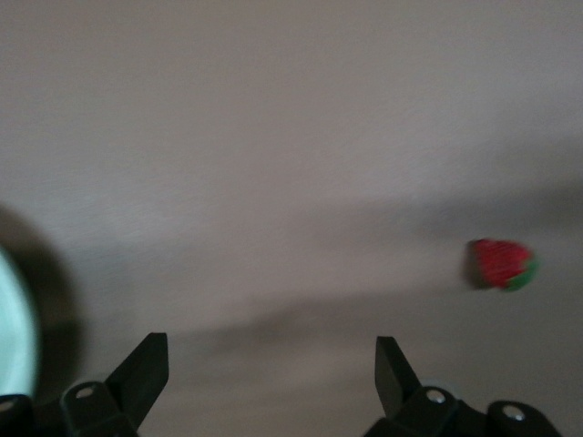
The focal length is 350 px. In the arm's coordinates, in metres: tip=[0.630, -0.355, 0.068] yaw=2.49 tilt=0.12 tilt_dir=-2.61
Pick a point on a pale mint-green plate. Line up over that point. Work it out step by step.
Pale mint-green plate: pixel (19, 325)
Spot straight below the gripper: (274, 318)
Gap right in the picture ≈ -0.148 m
Gap up in the picture ≈ 0.005 m
Picture right, in the arm's axes = (cos(yaw), sin(yaw)) = (cos(2.49), sin(2.49)) = (-0.795, 0.606)
Picture up, in the arm's axes = (-sin(yaw), cos(yaw)) = (-0.606, -0.795)
Move = gap right × picture right + gap up × picture up = -0.148 × (-0.795, 0.606) + 0.005 × (-0.606, -0.795) = (0.115, -0.094) m
Target = tip + move = (0.630, -0.355) + (0.115, -0.094) = (0.745, -0.449) m
Distance to move = √(0.115² + (-0.094)²) = 0.149 m
Lined up already (within 0.02 m)? 0.149 ≥ 0.02, so no
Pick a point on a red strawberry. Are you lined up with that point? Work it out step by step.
Red strawberry: pixel (506, 264)
Spot straight below the gripper: (274, 318)
Gap right in the picture ≈ 0.144 m
Gap up in the picture ≈ 0.036 m
Picture right, in the arm's axes = (cos(yaw), sin(yaw)) = (cos(2.49), sin(2.49)) = (-0.795, 0.606)
Picture up, in the arm's axes = (-sin(yaw), cos(yaw)) = (-0.606, -0.795)
Move = gap right × picture right + gap up × picture up = 0.144 × (-0.795, 0.606) + 0.036 × (-0.606, -0.795) = (-0.136, 0.059) m
Target = tip + move = (0.630, -0.355) + (-0.136, 0.059) = (0.494, -0.296) m
Distance to move = √((-0.136)² + 0.059²) = 0.148 m
Lined up (within 0.02 m)? 0.148 ≥ 0.02, so no
